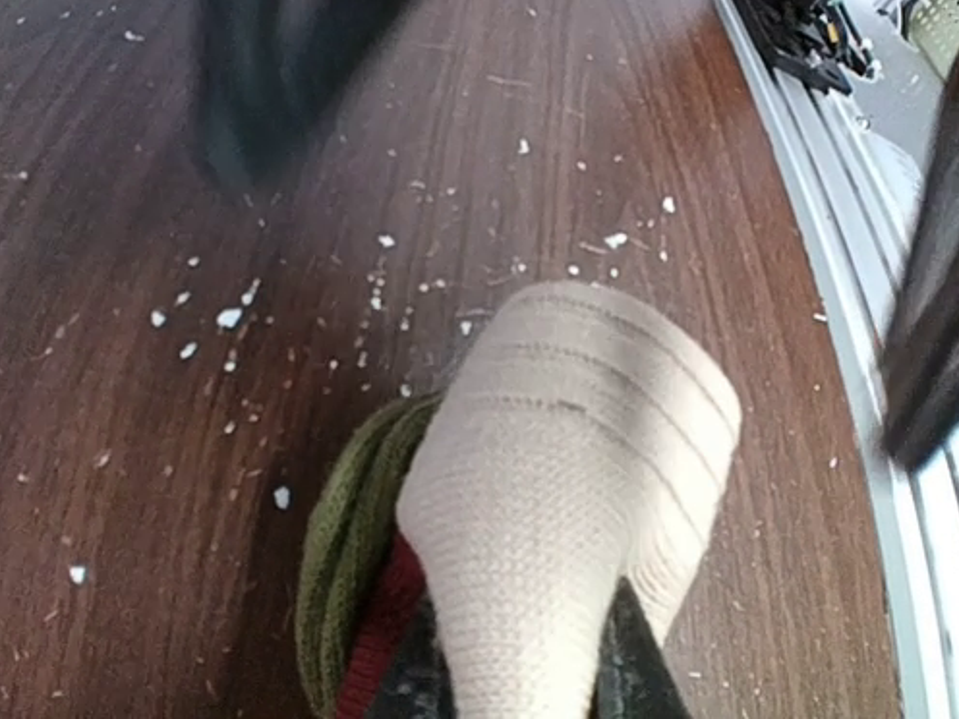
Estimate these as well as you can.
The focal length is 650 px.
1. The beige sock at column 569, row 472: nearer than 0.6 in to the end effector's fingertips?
no
